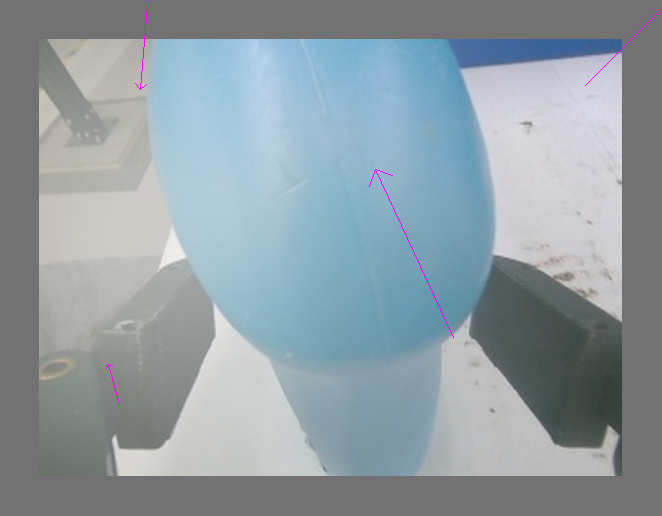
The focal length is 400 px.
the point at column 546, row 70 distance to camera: 13 inches
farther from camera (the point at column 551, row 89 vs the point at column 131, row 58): The point at column 131, row 58
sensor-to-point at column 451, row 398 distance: 7 inches
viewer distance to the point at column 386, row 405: 3 inches
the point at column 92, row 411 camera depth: 2 inches
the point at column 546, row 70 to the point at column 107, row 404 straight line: 15 inches
